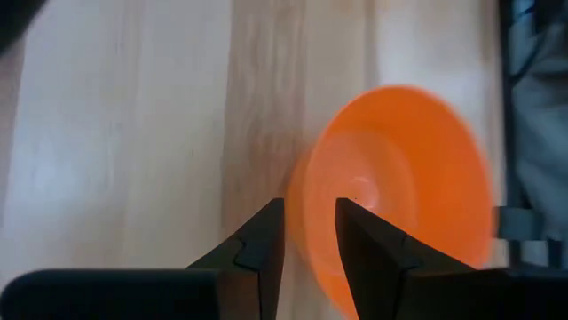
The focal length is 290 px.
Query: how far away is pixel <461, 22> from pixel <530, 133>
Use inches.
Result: 4.5
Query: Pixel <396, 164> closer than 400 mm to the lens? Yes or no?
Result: yes
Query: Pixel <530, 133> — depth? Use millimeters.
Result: 248
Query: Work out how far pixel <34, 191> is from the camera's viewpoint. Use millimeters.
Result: 120
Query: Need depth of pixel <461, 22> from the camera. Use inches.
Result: 9.0
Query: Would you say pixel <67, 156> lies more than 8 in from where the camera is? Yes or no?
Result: no
